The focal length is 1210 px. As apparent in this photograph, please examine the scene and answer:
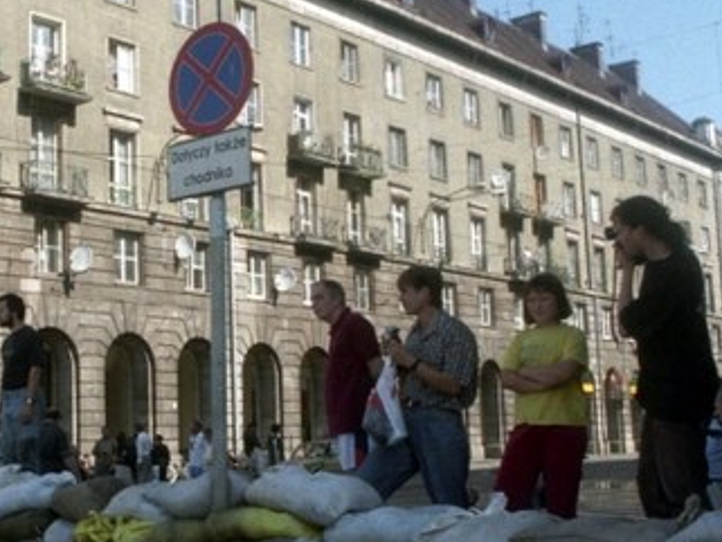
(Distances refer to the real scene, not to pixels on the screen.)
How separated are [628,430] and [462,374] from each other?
51419 mm

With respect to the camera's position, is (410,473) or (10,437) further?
(10,437)

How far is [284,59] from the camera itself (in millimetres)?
37855

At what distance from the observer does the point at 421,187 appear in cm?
4404

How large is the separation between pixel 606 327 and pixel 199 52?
2065 inches

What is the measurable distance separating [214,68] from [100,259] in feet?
81.2

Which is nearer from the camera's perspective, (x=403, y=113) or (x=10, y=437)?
(x=10, y=437)

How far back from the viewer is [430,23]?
44.5m

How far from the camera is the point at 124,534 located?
20.0 ft

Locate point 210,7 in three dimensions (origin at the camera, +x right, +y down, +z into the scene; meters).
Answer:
(-4.39, -7.67, 35.02)

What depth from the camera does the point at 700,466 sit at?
19.3 feet

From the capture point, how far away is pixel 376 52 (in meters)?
42.2

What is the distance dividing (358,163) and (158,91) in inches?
347

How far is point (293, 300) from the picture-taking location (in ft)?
121

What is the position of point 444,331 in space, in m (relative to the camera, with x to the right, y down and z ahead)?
(0.42, 0.33, 6.75)

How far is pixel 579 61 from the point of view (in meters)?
63.6

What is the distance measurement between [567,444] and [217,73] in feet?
8.42

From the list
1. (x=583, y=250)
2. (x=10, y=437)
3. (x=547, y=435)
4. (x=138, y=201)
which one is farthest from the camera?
(x=583, y=250)

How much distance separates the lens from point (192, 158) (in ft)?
20.8

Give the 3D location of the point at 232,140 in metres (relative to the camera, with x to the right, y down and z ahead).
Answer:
(-0.65, -0.66, 6.10)

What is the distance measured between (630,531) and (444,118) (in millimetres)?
41427

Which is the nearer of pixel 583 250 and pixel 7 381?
pixel 7 381

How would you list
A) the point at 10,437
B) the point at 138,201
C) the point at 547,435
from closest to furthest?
the point at 547,435 → the point at 10,437 → the point at 138,201
